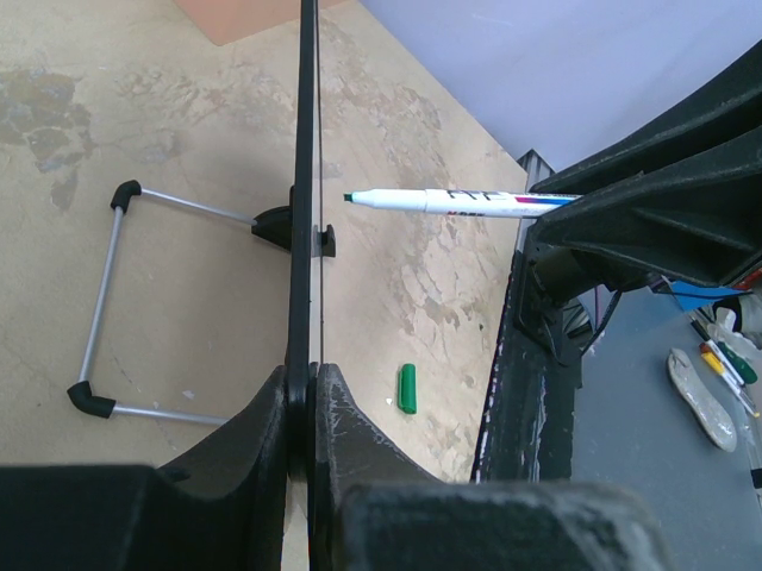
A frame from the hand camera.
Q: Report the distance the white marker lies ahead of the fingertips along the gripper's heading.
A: 8.0 cm forward.
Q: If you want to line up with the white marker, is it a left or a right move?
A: The white marker? right.
